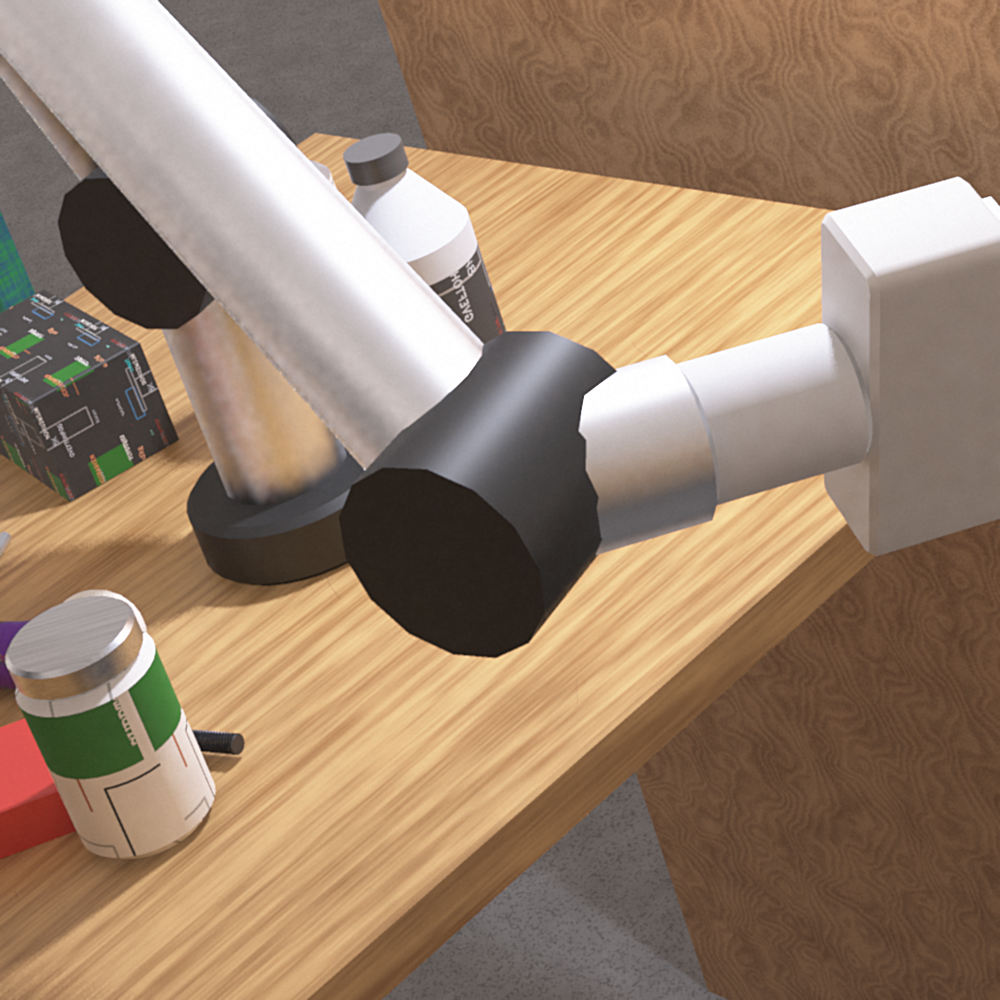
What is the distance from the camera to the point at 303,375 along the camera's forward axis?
40.79 inches

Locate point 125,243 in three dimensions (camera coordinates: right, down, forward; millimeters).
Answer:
(-172, -117, 1289)

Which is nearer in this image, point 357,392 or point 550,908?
point 357,392

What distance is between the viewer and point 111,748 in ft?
3.854

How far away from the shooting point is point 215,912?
3.812 ft

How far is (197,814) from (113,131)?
0.976ft

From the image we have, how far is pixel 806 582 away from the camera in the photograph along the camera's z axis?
126.4cm

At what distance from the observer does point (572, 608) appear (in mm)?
1278

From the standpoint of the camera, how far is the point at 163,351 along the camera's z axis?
163.7 cm

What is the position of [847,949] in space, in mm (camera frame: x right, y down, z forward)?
(264, 341, 2138)

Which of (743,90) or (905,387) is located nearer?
(905,387)

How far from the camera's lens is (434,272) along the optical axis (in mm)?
1381

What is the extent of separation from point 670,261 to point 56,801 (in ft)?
1.640

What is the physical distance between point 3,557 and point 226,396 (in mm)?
208

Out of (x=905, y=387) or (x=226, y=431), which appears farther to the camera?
(x=226, y=431)

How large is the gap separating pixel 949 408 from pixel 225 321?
42.1 cm

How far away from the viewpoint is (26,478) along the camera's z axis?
155.0 centimetres

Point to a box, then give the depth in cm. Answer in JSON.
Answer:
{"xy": [75, 397], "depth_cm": 149.2}
